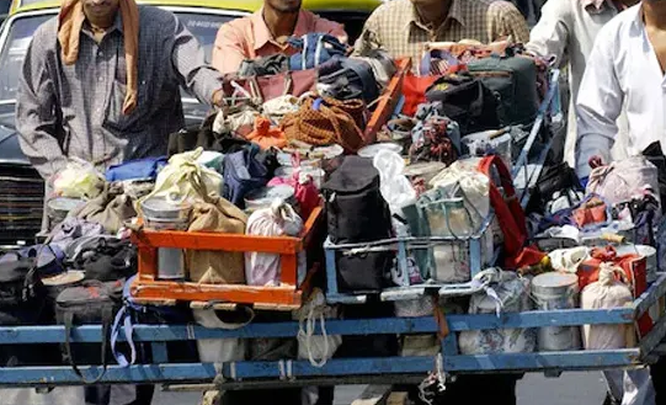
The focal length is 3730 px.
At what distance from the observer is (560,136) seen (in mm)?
15936

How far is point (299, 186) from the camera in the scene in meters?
11.2

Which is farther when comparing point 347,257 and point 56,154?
point 56,154

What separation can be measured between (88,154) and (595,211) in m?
3.03

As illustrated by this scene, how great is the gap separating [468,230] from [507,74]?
2.21 metres

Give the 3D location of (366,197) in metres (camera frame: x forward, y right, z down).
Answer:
(10.83, 0.10, -0.01)

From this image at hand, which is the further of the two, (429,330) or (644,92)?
(644,92)

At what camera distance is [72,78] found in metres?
14.5

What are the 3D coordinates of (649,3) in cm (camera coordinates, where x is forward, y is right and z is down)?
(1309, 111, -70)

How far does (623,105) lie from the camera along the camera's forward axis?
13461mm

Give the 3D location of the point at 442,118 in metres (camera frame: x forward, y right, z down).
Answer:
(12.14, 0.36, -0.27)

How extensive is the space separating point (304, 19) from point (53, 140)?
150 centimetres

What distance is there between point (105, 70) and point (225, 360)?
3375 millimetres

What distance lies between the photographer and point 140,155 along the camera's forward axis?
47.4 feet

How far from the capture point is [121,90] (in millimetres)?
14370

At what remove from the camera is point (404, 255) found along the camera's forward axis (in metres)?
11.0

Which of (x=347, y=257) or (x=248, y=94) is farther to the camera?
(x=248, y=94)

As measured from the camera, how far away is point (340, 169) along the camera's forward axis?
11.3 meters

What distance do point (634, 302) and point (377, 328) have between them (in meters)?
0.77

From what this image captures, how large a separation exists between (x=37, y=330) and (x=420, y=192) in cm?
126

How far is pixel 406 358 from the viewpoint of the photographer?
1114 cm
